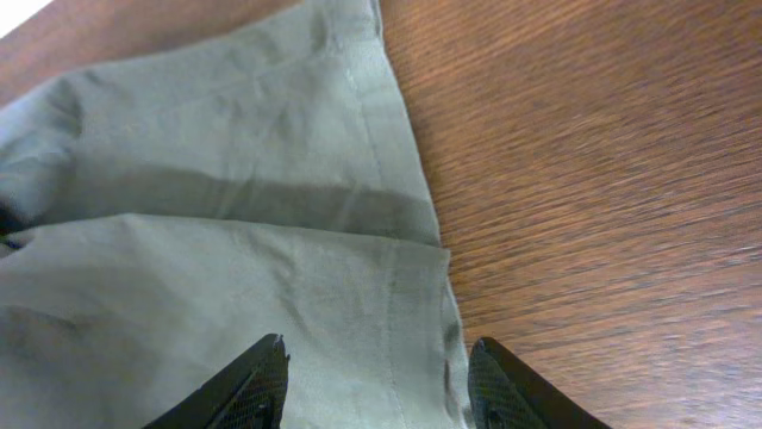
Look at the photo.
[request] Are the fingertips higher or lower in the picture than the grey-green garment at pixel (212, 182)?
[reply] The fingertips are lower in the picture.
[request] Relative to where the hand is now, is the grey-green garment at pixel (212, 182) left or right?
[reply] Horizontally, the grey-green garment at pixel (212, 182) is offset from the gripper to the left.
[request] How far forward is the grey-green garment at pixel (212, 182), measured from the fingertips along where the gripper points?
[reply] The approach-axis offset between the TCP and the grey-green garment at pixel (212, 182) is 4.0 in.
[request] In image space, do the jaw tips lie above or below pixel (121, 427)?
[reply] In the photo, the jaw tips are above pixel (121, 427).
